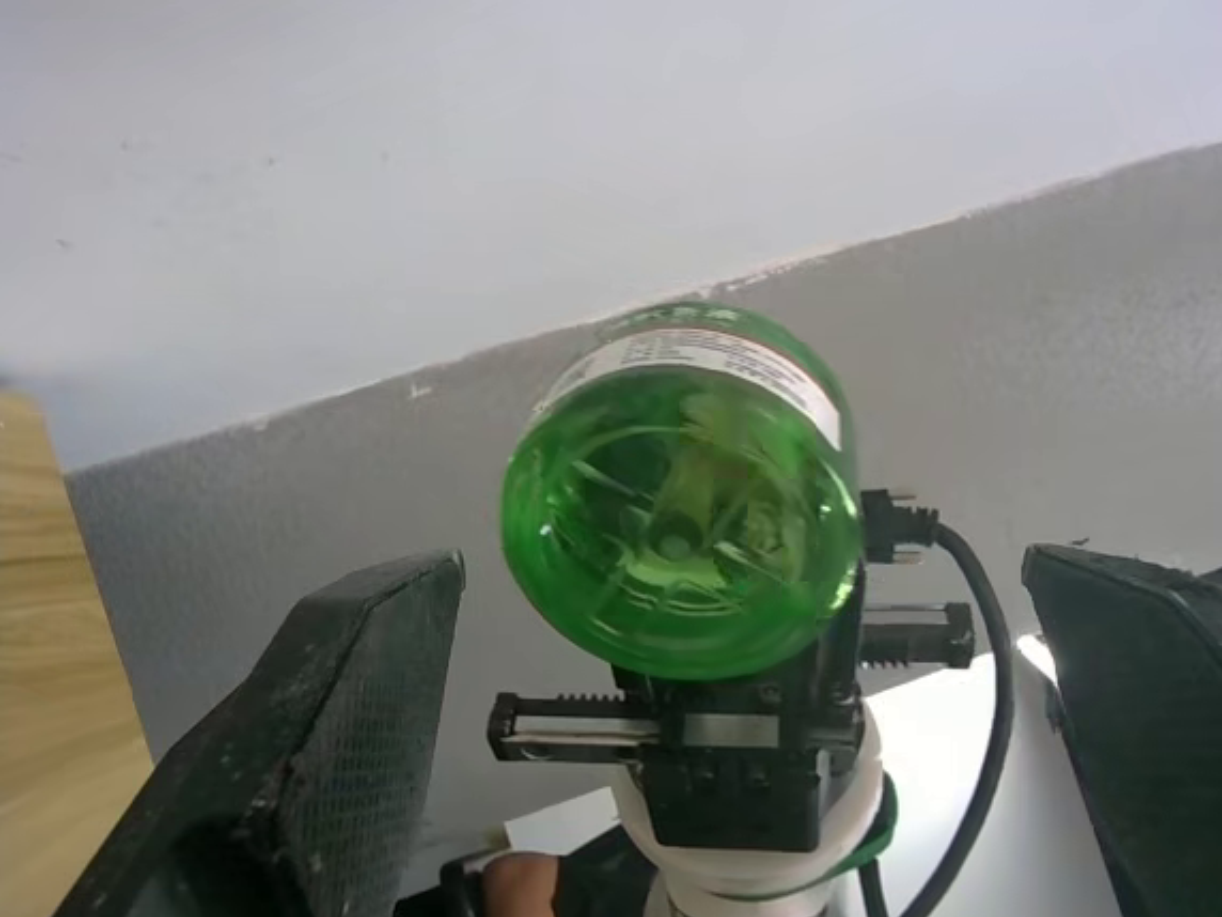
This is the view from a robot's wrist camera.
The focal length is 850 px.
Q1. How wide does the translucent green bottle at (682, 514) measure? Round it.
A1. Just about 2 in.

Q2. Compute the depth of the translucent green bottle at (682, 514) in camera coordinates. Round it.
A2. Looks like 5 in.

